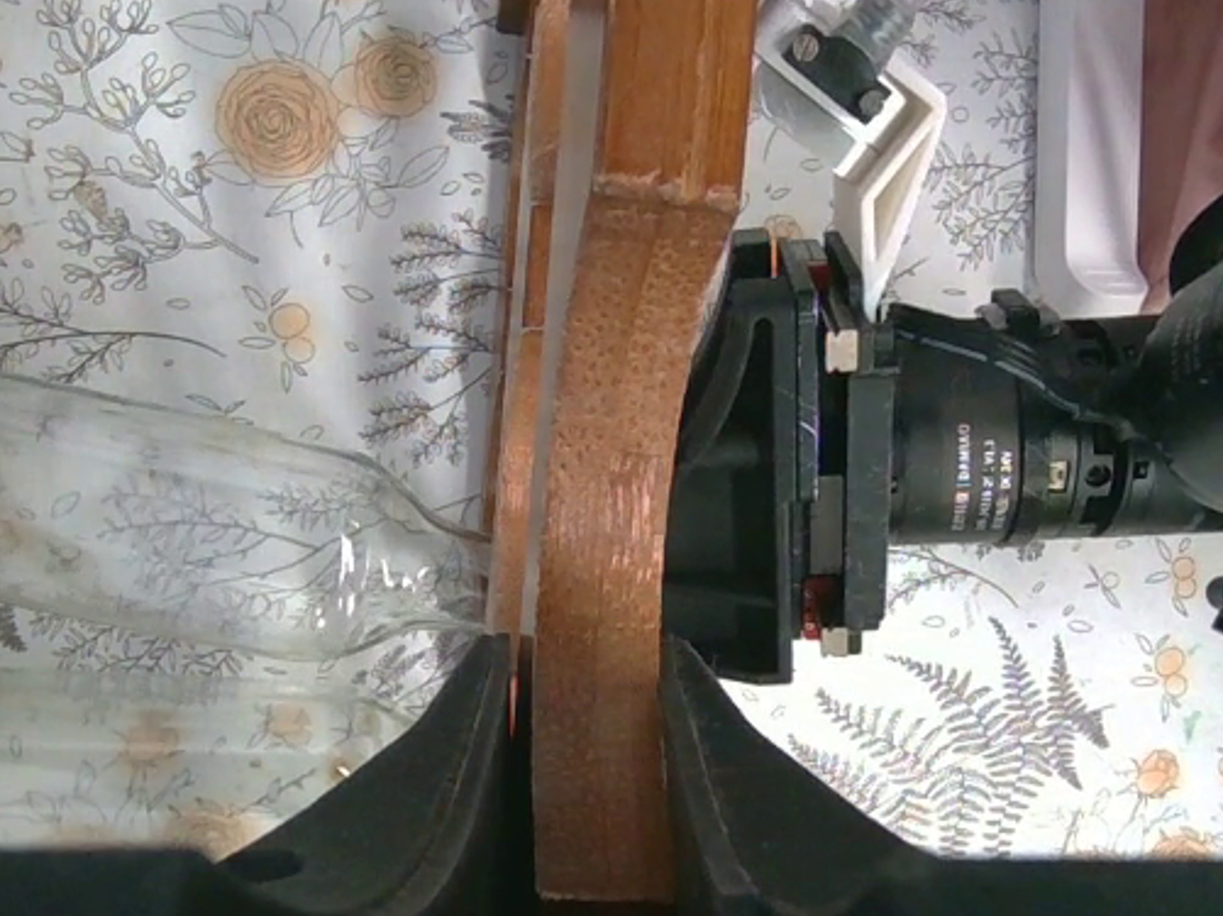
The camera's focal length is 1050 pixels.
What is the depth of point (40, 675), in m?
0.342
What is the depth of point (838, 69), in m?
0.222
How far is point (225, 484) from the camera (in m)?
0.347
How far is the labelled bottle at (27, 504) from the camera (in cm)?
33.9
